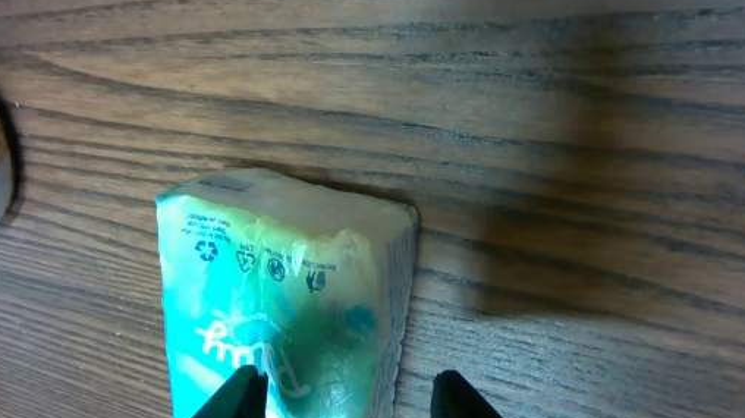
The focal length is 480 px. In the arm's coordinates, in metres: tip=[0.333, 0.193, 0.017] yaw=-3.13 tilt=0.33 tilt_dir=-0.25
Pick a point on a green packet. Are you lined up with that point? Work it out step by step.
Green packet: pixel (286, 251)
Where the gripper would land: (361, 394)
Offset right in the picture ≈ -0.015 m
Offset up in the picture ≈ 0.030 m
Picture right, in the arm's axes = (cos(yaw), sin(yaw)) = (cos(-3.13), sin(-3.13)) = (-1.000, -0.012)
Picture up, in the arm's axes = (-sin(yaw), cos(yaw)) = (0.012, -1.000)
Move = offset right × picture right + offset up × picture up = -0.015 × (-1.000, -0.012) + 0.030 × (0.012, -1.000) = (0.015, -0.030) m
New position = tip + move = (0.333, 0.193) + (0.015, -0.030) = (0.348, 0.163) m
Distance to move = √(0.015² + (-0.030)²) = 0.034 m
Lined up (within 0.02 m)? 0.034 ≥ 0.02, so no
